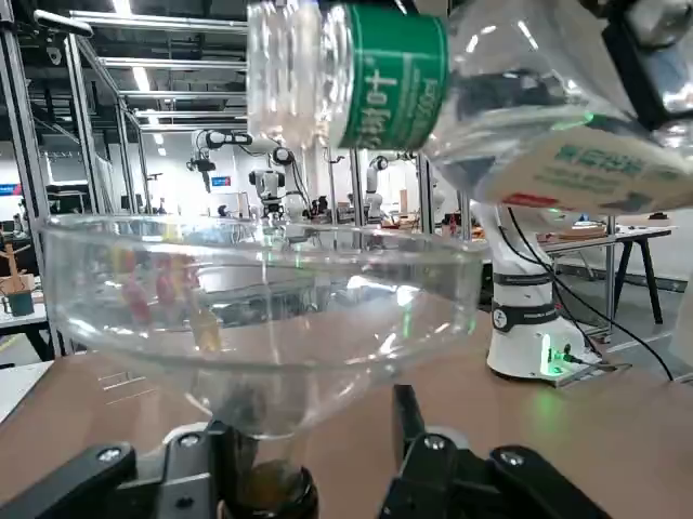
* **camera depth of the funnel near (x=255, y=314):** 4 inches
* **the point at (x=388, y=425) depth estimate:** 28 inches
* **lens-to-point at (x=548, y=75) distance:** 6 inches
* **Distance (the point at (x=541, y=382), the funnel near (x=255, y=314)):** 33 inches
* **farther of the point at (x=131, y=469) and the point at (x=499, y=216):** The point at (x=499, y=216)
* **the point at (x=20, y=424)–the point at (x=548, y=75) distance:** 41 inches
* **distant one of the point at (x=259, y=475), the point at (x=541, y=382):** The point at (x=541, y=382)
